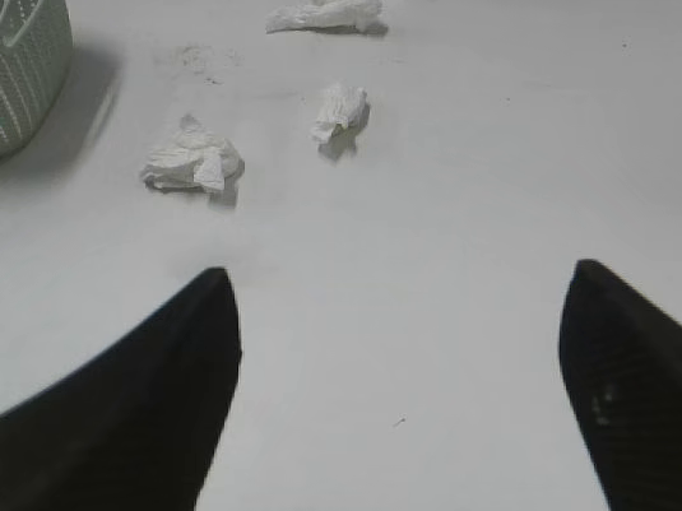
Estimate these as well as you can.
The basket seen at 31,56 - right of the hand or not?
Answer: no
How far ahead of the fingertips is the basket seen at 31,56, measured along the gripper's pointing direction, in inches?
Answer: approx. 11.8 inches
